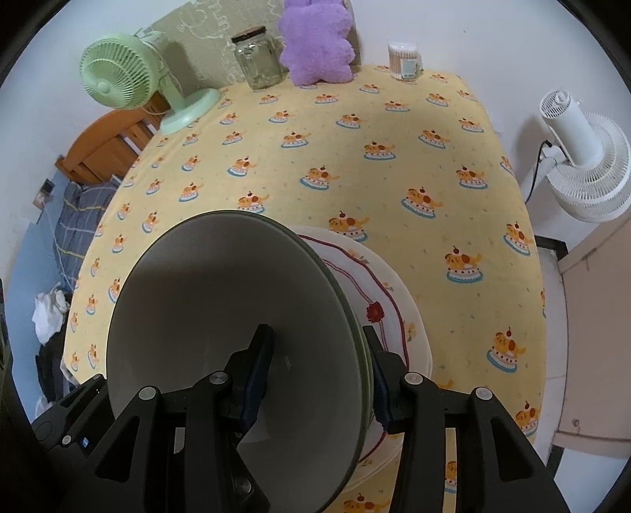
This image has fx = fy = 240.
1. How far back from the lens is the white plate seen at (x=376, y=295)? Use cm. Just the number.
14.9
